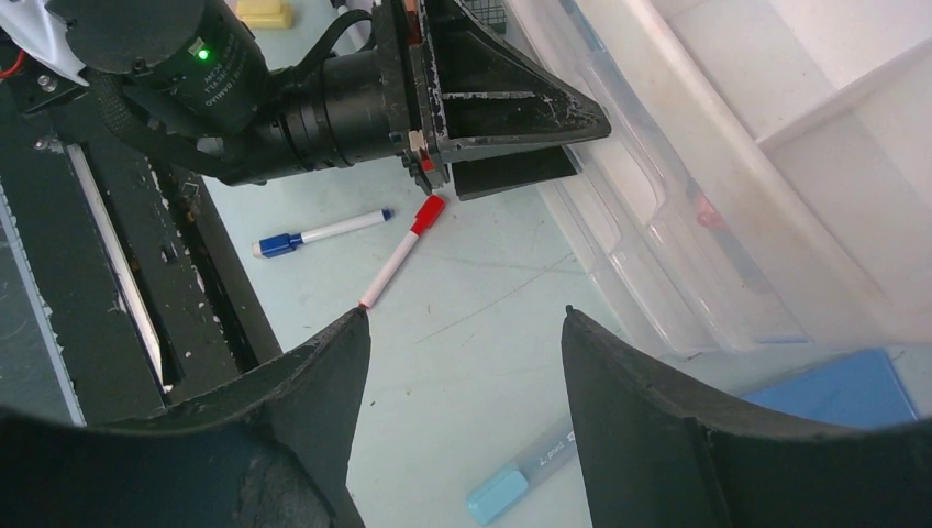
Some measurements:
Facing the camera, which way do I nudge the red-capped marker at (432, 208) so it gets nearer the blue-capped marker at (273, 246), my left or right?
right
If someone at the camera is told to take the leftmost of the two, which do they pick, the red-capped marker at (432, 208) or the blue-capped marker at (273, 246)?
the blue-capped marker
